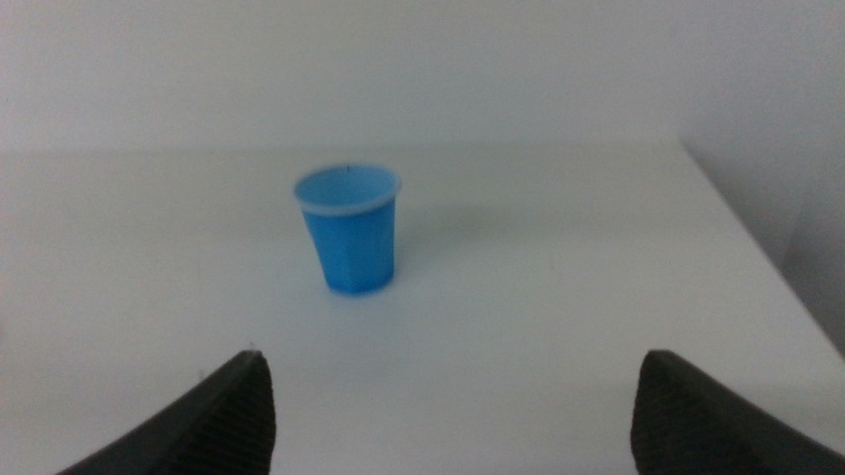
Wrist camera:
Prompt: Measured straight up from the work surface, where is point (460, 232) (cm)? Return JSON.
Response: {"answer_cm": 0.0}

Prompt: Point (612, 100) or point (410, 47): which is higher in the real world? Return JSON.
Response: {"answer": "point (410, 47)"}

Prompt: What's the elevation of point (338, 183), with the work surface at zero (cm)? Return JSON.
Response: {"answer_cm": 6.5}

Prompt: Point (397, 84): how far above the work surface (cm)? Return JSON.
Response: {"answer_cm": 6.9}

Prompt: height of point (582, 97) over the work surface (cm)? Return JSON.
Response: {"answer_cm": 5.0}

